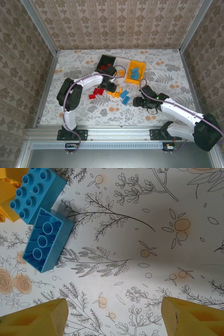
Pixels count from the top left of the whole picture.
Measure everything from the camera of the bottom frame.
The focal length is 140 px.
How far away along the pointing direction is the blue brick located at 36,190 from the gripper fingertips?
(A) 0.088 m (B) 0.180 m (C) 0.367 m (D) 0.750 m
(A)

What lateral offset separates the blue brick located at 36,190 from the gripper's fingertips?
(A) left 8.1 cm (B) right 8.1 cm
(A)

